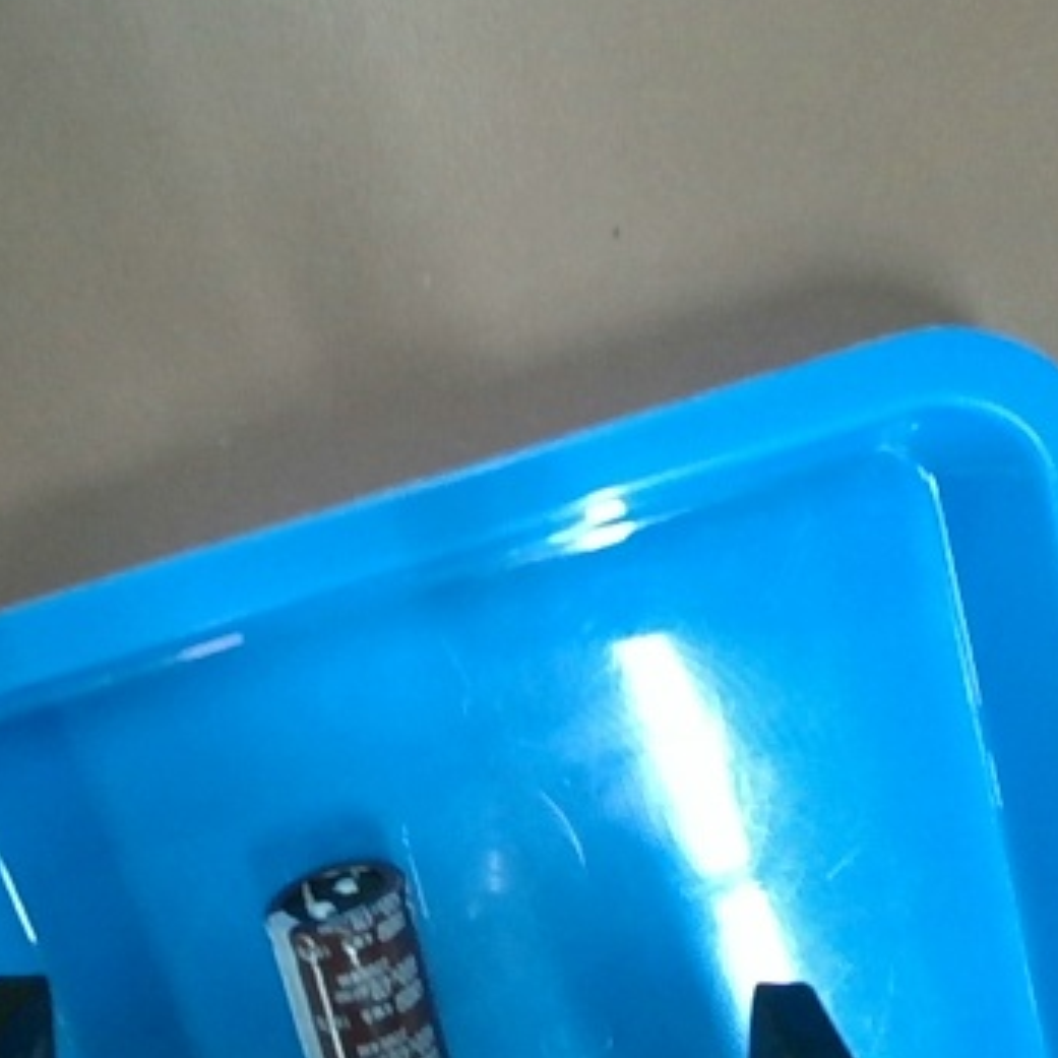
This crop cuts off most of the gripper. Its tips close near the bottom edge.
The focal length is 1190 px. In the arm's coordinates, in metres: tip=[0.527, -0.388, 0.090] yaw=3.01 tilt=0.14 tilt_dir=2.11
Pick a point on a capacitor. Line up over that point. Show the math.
Capacitor: pixel (339, 922)
Where the gripper would land: (390, 798)
Error right in the picture ~ -0.011 m
Error up in the picture ~ -0.016 m
Picture right, in the arm's axes = (cos(yaw), sin(yaw)) = (cos(3.01), sin(3.01)) = (-0.991, 0.131)
Picture up, in the arm's axes = (-sin(yaw), cos(yaw)) = (-0.131, -0.991)
Move = error right * picture right + error up * picture up = -0.011 * (-0.991, 0.131) + (-0.016) * (-0.131, -0.991) = (0.013, 0.014) m
New position = tip + move = (0.527, -0.388) + (0.013, 0.014) = (0.540, -0.374) m
Length of the move = sqrt(0.013**2 + 0.014**2) = 0.019 m
Lined up before the move (within 0.02 m)? 0.019 < 0.02, so yes
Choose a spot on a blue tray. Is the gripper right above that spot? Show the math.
Blue tray: pixel (727, 690)
Where the gripper would land: (390, 798)
Error right in the picture ~ 0.074 m
Error up in the picture ~ 0.022 m
Picture right, in the arm's axes = (cos(yaw), sin(yaw)) = (cos(3.01), sin(3.01)) = (-0.991, 0.131)
Picture up, in the arm's axes = (-sin(yaw), cos(yaw)) = (-0.131, -0.991)
Move = error right * picture right + error up * picture up = 0.074 * (-0.991, 0.131) + 0.022 * (-0.131, -0.991) = (-0.076, -0.012) m
New position = tip + move = (0.527, -0.388) + (-0.076, -0.012) = (0.451, -0.400) m
Length of the move = sqrt((-0.076)**2 + (-0.012)**2) = 0.077 m
Lined up (within 0.02 m)? 0.077 >= 0.02, so no
